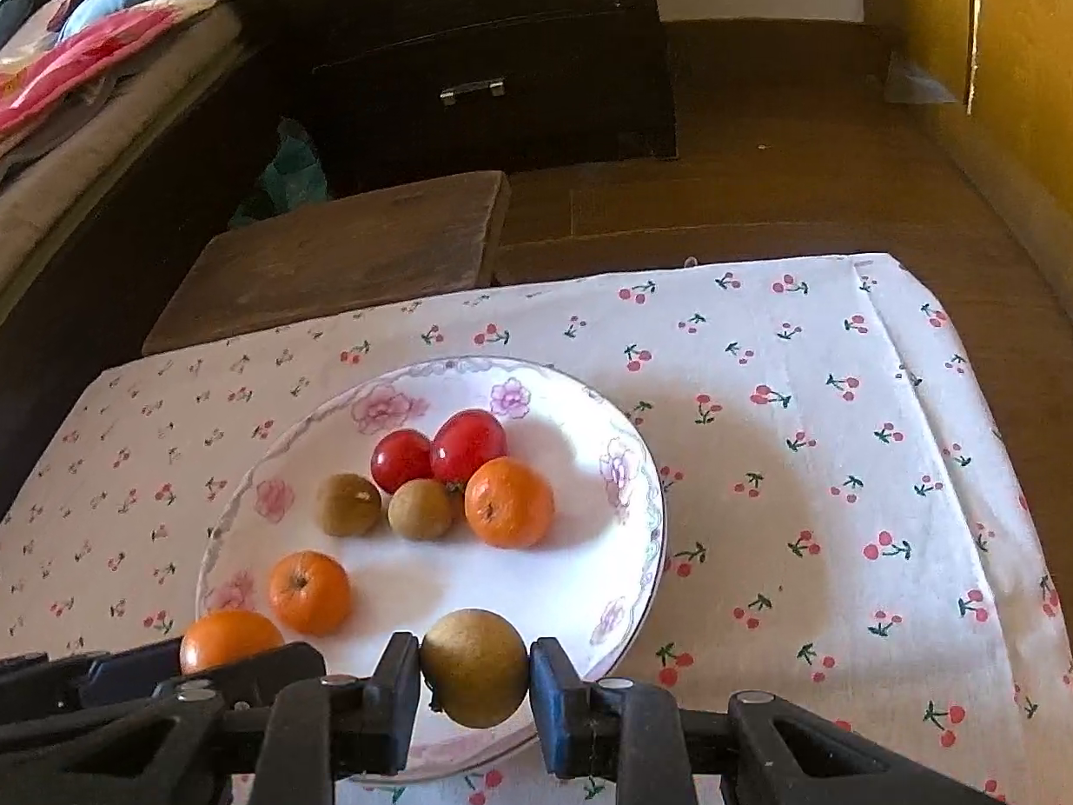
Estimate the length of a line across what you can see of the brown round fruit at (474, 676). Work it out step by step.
Real size: about 2.6 cm
Endpoints: (474, 608), (474, 728)
Size in pixels = 728 - 608 = 120 px
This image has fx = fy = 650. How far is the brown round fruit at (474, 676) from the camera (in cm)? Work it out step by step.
Depth = focal length * real size / size in pixels = 650 * 2.6 / 120 = 14.1 cm
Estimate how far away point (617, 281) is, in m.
0.326
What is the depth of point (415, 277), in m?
0.395
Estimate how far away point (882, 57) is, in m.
0.813
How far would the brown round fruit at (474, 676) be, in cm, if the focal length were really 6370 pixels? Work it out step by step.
Depth = focal length * real size / size in pixels = 6370 * 2.6 / 120 = 138.0 cm
